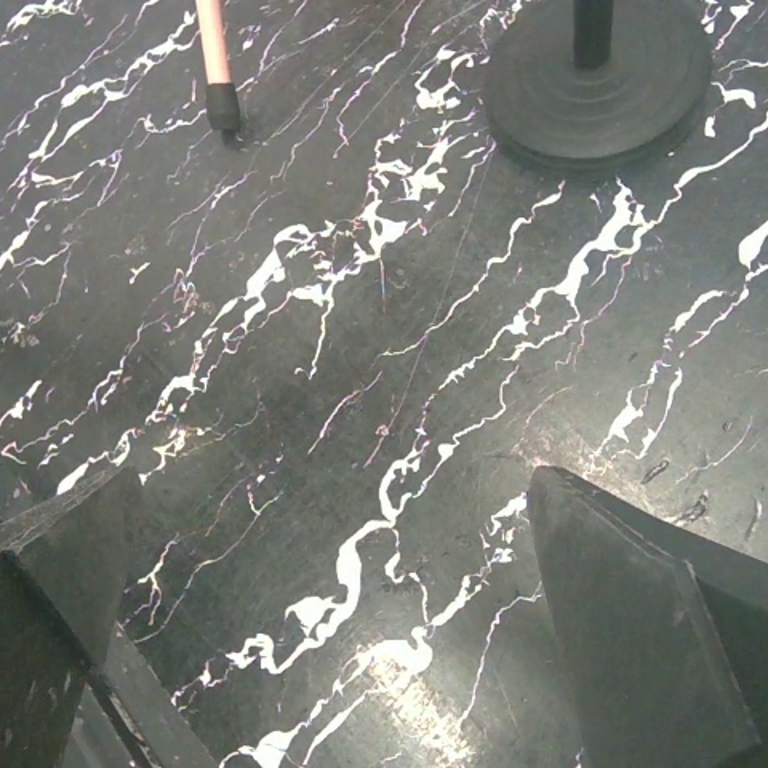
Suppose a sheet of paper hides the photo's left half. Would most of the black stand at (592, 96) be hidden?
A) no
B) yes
A)
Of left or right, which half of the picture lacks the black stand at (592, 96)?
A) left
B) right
A)
